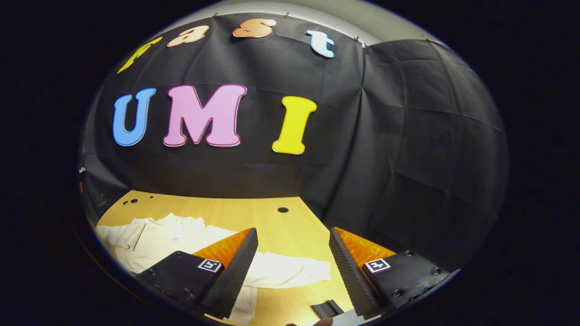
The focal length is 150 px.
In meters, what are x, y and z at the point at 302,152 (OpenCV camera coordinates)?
(0.063, -0.083, 0.751)

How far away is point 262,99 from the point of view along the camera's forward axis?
58.1 centimetres

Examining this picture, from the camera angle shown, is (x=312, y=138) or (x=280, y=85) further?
(x=312, y=138)

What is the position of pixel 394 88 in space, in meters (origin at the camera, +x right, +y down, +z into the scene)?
(0.622, -0.530, 0.577)

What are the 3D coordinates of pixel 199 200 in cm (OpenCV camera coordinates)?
(-48.2, 20.0, 63.6)

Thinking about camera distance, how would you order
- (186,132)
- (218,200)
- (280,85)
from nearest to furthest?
(186,132) → (280,85) → (218,200)

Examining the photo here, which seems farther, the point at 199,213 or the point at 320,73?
the point at 320,73

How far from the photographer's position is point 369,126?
28.82 inches

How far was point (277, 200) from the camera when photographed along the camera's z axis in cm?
77.3

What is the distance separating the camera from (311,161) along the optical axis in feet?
2.599

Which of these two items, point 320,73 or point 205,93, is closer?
point 205,93

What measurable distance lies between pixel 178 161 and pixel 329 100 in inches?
33.37

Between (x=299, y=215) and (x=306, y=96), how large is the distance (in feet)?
2.151

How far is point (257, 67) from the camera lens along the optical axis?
0.506 metres

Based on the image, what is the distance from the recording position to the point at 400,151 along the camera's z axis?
57.1cm

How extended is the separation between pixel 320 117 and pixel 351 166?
36.1 cm

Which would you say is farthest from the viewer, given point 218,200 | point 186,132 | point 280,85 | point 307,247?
point 218,200

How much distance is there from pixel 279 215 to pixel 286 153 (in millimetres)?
340

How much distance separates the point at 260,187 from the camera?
2.437 feet

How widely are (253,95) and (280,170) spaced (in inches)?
17.17

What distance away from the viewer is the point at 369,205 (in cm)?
66.9

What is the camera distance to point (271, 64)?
519 mm

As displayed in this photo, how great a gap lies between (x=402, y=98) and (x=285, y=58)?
680mm
